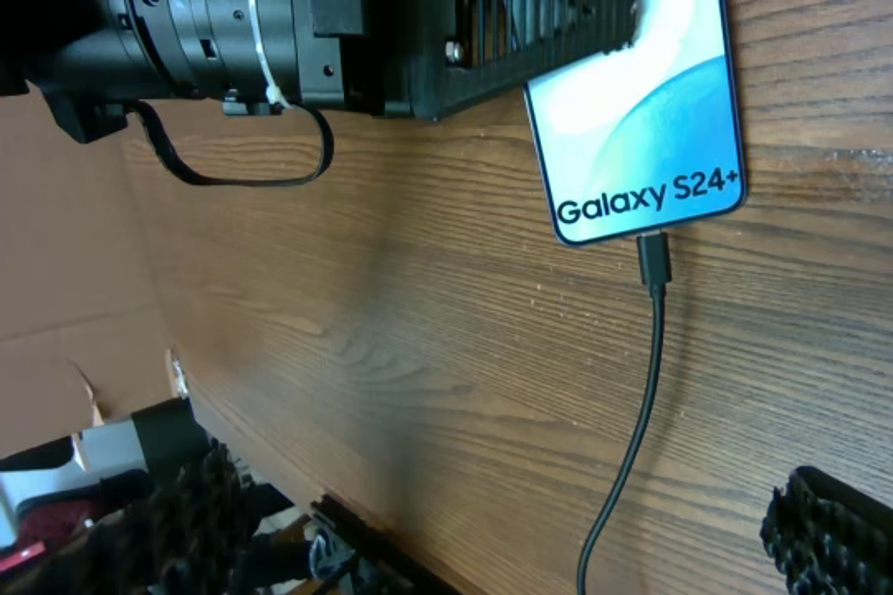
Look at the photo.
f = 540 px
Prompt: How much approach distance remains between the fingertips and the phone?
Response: 14.7 cm.

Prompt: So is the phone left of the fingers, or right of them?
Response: Right.

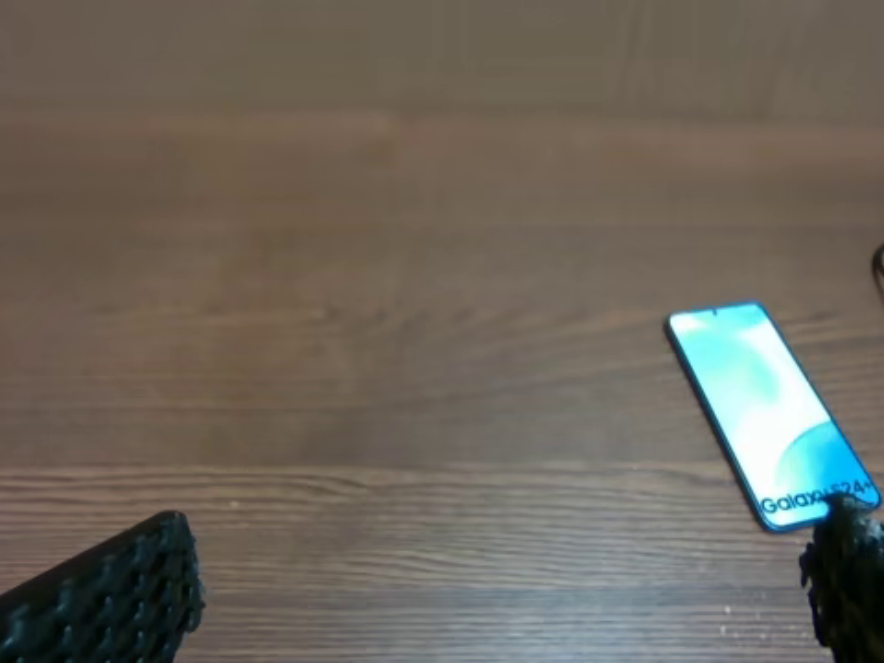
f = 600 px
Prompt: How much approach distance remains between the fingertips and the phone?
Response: 21.4 cm.

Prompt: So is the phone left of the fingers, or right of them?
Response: Right.

